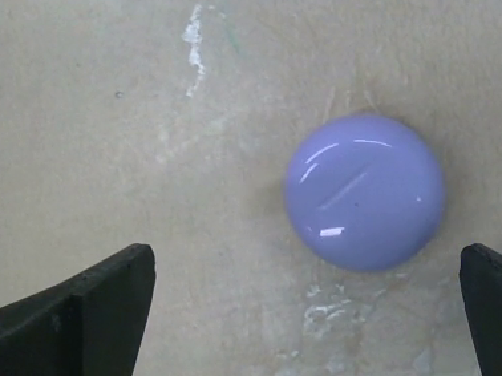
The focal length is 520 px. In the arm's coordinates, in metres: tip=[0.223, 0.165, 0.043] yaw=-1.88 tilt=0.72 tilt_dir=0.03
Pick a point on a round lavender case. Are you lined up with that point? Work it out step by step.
Round lavender case: pixel (365, 193)
Where the gripper would land, going straight down: (318, 244)
Error right in the picture ~ 0.014 m
Error up in the picture ~ 0.017 m
Picture right, in the arm's axes = (cos(yaw), sin(yaw)) = (cos(-1.88), sin(-1.88)) = (-0.304, -0.953)
Picture up, in the arm's axes = (-sin(yaw), cos(yaw)) = (0.953, -0.304)
Move = error right * picture right + error up * picture up = 0.014 * (-0.304, -0.953) + 0.017 * (0.953, -0.304) = (0.012, -0.019) m
Goal = tip + move = (0.223, 0.165) + (0.012, -0.019) = (0.235, 0.146) m
Length of the move = sqrt(0.012**2 + (-0.019)**2) = 0.022 m
Lined up (within 0.02 m)? 0.022 >= 0.02, so no
